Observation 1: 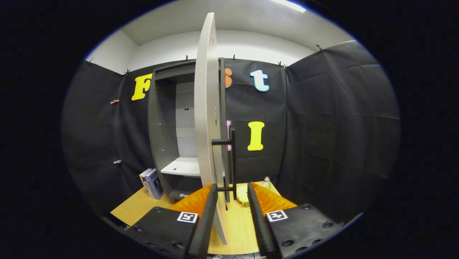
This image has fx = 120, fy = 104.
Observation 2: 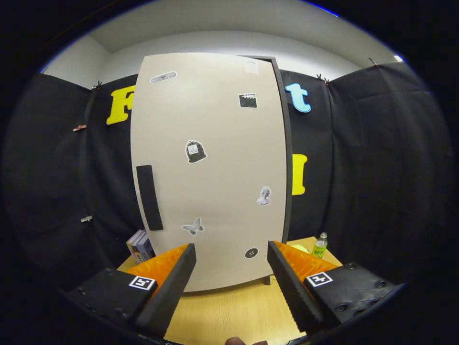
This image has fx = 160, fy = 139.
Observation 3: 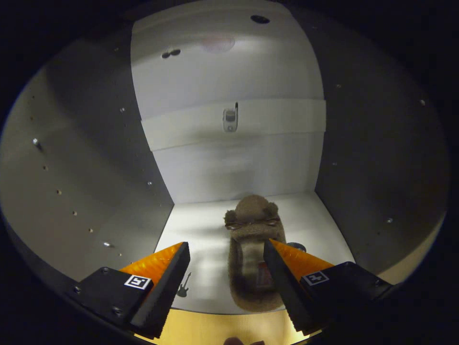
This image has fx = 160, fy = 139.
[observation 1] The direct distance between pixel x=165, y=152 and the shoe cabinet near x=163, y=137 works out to 4.0cm.
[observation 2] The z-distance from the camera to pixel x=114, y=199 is 82.5cm.
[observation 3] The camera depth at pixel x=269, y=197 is 33.9cm.
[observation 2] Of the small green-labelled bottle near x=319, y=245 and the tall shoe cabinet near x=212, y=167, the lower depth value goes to the tall shoe cabinet.
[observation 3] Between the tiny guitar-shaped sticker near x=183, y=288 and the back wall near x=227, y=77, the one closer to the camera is the tiny guitar-shaped sticker.
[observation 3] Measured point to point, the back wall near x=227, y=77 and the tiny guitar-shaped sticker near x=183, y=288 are 39.5cm apart.
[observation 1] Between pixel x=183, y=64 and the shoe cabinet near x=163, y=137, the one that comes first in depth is pixel x=183, y=64.
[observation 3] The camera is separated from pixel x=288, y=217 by 27.6cm.
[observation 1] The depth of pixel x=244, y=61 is 38.5cm.
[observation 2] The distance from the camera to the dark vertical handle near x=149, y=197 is 29.4cm.
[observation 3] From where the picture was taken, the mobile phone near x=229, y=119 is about 25.5cm away.
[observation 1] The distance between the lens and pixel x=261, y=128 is 43.3cm.
